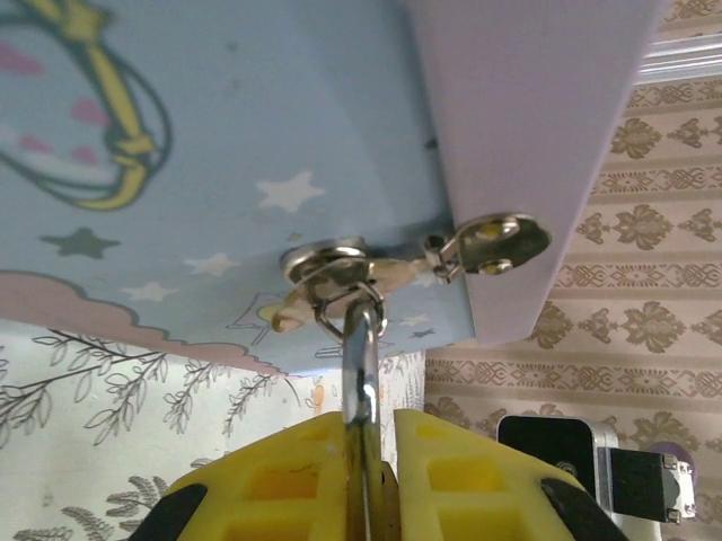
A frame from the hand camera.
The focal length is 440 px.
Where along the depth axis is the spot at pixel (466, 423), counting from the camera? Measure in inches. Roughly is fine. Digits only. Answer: 24
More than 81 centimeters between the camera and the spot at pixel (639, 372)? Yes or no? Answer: no
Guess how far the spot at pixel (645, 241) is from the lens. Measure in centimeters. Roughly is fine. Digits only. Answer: 61
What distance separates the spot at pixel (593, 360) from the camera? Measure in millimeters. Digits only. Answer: 584
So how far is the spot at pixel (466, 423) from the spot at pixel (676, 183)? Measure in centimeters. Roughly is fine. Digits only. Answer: 45
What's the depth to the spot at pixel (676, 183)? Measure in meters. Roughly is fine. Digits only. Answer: 0.62
